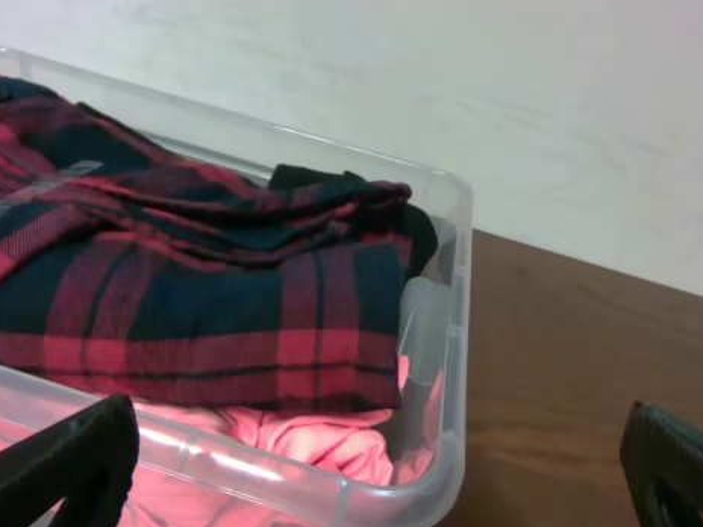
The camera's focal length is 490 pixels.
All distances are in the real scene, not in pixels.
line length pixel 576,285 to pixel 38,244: 518 millimeters
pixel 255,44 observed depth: 574 millimeters
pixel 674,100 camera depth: 502 millimeters
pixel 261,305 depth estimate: 179 millimeters
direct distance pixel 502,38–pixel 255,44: 280 millimeters
